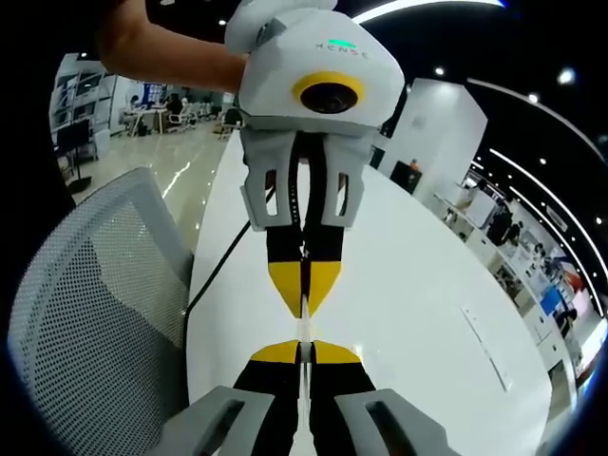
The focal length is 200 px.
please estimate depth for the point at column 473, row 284 About 51.7 centimeters.
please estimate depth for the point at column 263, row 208 About 11.8 centimeters.
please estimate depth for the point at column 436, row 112 About 186.8 centimeters.
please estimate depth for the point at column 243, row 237 About 36.0 centimeters.
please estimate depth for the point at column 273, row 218 About 12.0 centimeters.
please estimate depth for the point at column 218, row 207 About 41.3 centimeters.
